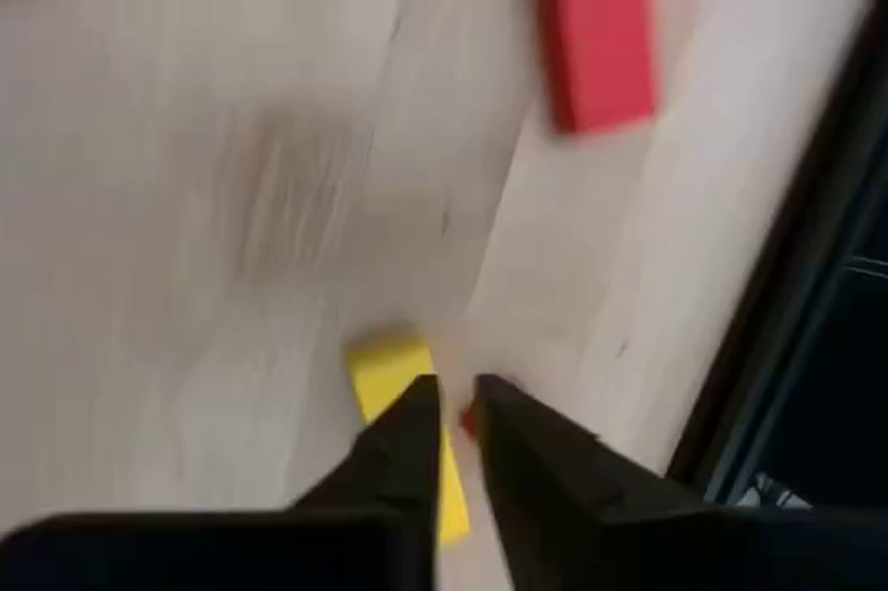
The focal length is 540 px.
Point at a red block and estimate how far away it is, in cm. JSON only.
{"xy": [595, 30], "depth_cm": 15.2}
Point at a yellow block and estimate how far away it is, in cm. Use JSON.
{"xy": [389, 364], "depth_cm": 16.7}
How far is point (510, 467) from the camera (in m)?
0.076
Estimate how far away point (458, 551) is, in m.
0.216
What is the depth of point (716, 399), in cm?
21.8
